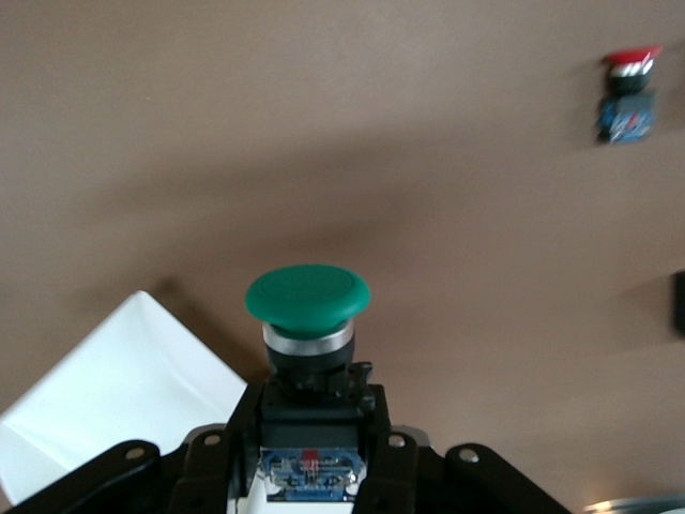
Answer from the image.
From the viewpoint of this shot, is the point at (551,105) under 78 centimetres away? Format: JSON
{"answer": true}

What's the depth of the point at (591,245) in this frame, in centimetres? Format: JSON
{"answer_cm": 44.7}

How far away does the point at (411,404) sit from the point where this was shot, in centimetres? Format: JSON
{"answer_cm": 53.2}

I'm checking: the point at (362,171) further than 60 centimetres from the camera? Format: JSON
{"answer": false}

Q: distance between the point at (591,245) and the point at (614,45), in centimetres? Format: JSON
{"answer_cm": 19.6}

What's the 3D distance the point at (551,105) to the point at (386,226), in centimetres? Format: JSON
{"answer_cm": 19.8}

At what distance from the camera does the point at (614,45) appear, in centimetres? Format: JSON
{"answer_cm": 37.6}

